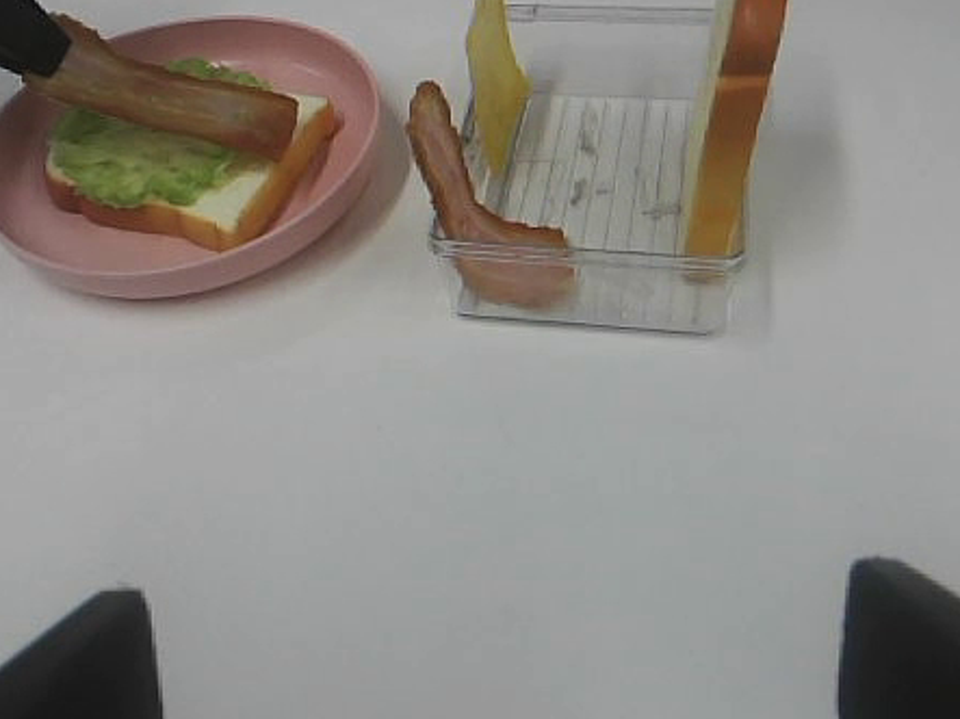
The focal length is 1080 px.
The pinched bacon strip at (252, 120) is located 0.45 meters from the end effector's fingertips.
